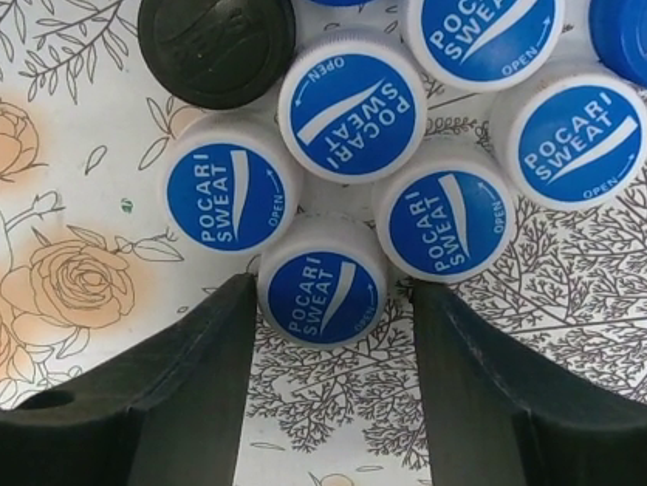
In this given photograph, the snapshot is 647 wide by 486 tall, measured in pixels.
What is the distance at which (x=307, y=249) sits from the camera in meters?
0.133

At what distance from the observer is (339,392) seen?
16.9 centimetres

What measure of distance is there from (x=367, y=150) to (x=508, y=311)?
6.3 cm

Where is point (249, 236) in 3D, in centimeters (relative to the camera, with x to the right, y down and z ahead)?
(-1.6, -0.2, 13.0)

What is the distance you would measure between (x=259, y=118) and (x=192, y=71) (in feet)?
0.056

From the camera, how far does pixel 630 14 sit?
0.110 m

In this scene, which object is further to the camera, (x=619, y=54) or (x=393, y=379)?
(x=393, y=379)

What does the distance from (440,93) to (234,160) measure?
1.83 inches

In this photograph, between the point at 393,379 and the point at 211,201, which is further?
the point at 393,379

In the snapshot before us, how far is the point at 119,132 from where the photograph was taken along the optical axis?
0.136m

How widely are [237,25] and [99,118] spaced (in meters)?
0.041

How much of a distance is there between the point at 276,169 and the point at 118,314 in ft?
0.215

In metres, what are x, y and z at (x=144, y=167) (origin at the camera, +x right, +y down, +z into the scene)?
(-0.041, -0.017, 0.140)

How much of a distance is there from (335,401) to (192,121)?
8.6 cm

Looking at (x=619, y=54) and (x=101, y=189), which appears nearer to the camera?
(x=619, y=54)

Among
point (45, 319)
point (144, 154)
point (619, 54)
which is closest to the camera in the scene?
point (619, 54)

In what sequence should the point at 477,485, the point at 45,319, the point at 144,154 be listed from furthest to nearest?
the point at 45,319 > the point at 144,154 > the point at 477,485

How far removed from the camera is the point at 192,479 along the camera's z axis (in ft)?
0.294

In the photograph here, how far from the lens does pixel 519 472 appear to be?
0.063 m

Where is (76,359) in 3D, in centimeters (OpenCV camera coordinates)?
(-6.6, 3.1, 16.7)

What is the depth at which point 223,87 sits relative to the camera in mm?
120

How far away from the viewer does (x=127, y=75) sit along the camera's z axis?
130 mm

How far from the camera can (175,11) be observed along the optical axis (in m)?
0.114
